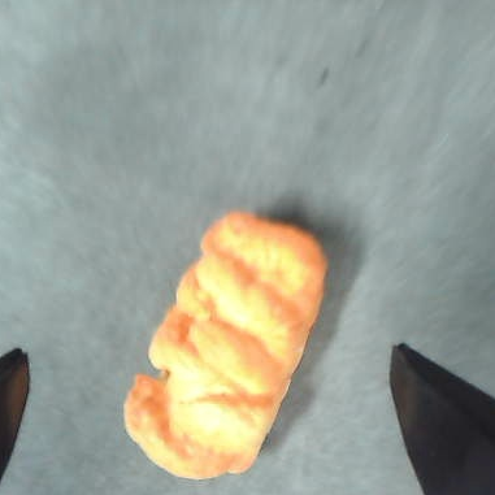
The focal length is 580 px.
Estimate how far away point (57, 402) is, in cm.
29.0
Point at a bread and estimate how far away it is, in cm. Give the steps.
Pixel: (226, 350)
Opposite edges: (172, 471), (282, 225)
Apparent span = √((282 - 172)² + (471 - 225)²) = 269 px
Physical span ≈ 10.5 cm
Depth = focal length × physical span / apparent span = 580 × 10.5 / 269 = 22.6 cm
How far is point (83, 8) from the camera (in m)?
0.349
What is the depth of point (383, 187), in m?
0.261
